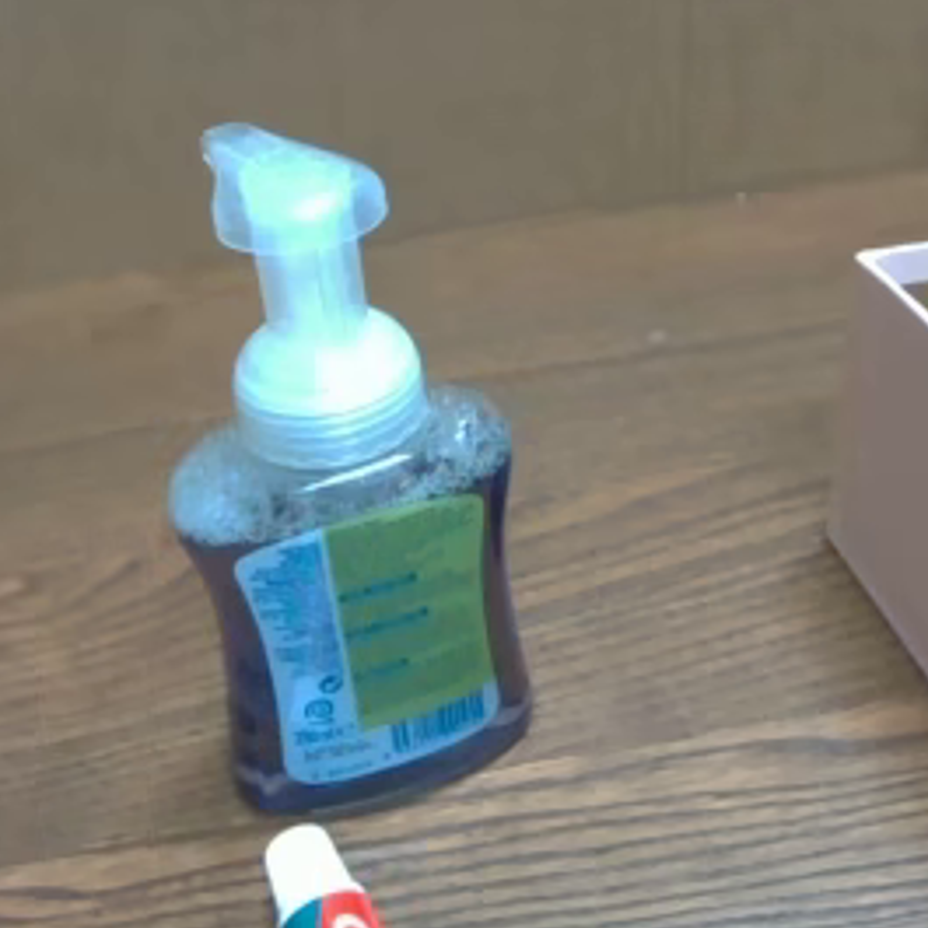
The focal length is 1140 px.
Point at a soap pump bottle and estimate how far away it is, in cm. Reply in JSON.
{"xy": [337, 495], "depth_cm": 25.2}
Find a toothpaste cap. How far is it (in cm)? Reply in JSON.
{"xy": [309, 870], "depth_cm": 26.2}
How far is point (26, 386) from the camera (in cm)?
51.0
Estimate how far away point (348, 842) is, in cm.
29.0
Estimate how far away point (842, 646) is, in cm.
33.7
